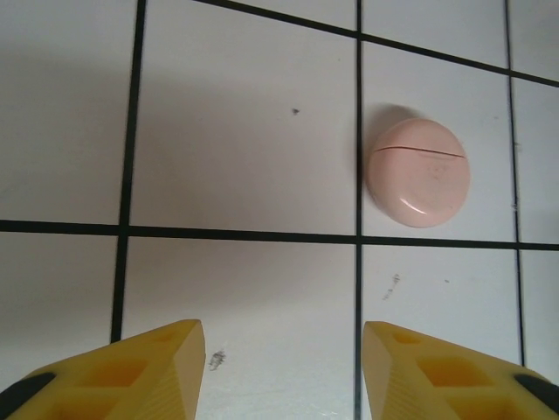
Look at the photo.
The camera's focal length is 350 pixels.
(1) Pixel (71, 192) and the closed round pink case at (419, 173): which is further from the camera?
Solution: The closed round pink case at (419, 173)
